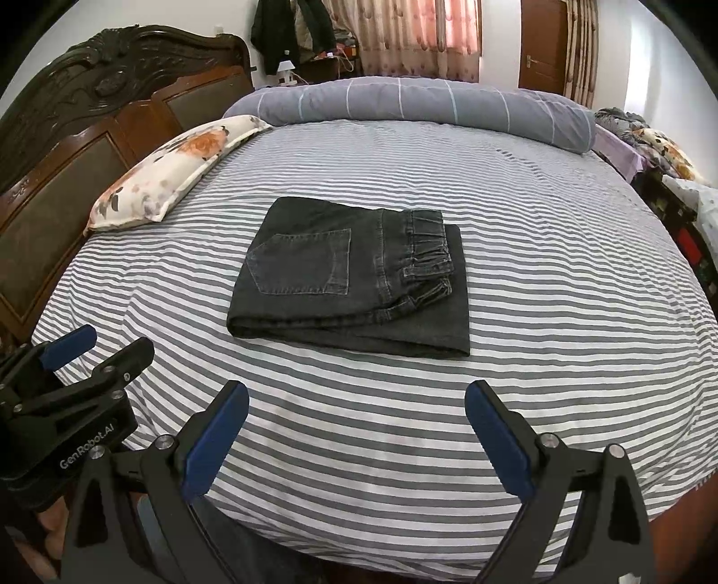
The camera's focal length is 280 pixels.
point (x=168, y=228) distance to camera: 49.5 cm
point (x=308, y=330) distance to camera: 30.3 cm
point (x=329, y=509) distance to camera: 20.7 cm
